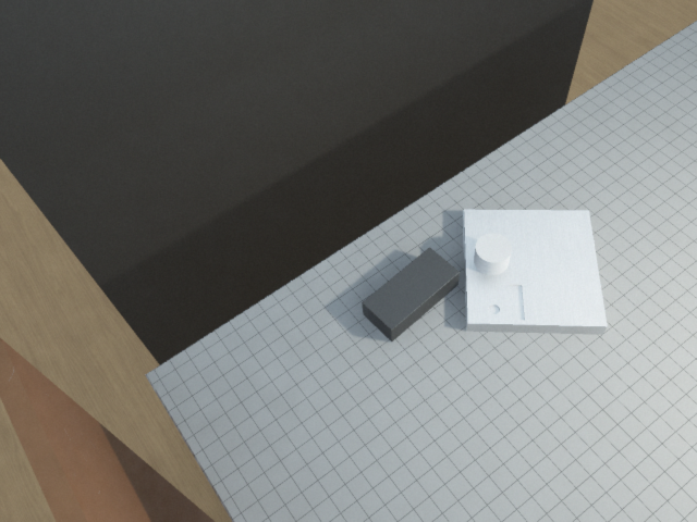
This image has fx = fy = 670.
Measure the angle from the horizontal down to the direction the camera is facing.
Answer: 57 degrees
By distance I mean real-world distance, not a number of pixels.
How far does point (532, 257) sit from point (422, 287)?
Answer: 139mm
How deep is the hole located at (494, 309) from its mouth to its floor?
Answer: 4mm
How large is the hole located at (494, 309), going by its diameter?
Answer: 13mm
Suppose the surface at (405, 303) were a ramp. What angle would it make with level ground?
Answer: 0 degrees
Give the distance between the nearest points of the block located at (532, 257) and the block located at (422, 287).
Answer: 8mm
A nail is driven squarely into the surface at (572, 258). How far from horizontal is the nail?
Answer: 90 degrees
